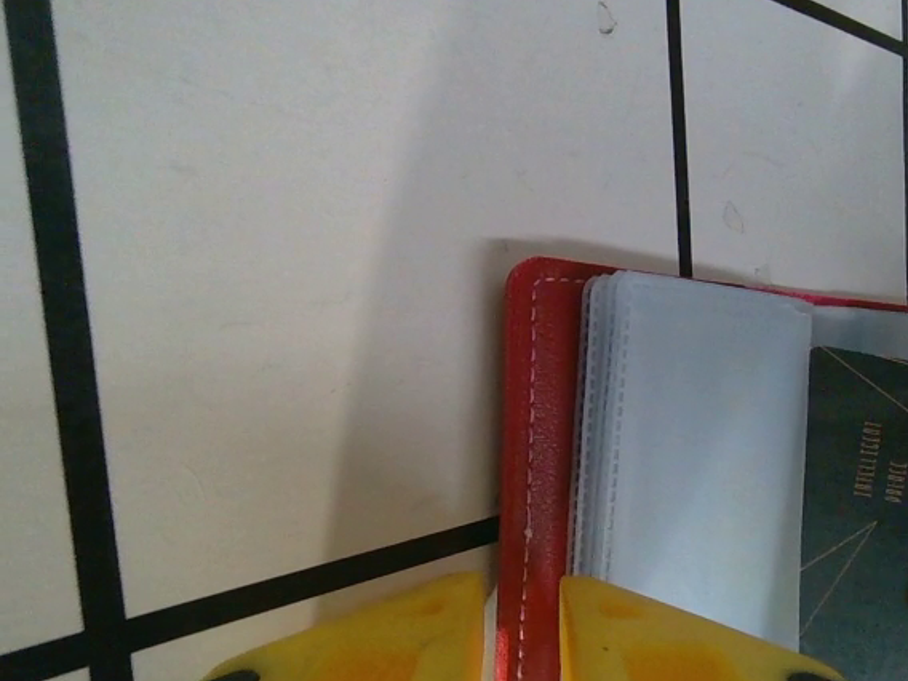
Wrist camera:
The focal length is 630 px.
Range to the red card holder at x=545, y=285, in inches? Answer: About 3.6 inches from the camera.
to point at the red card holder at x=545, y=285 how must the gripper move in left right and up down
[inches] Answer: Move 0.2 inches right and 1.7 inches up.
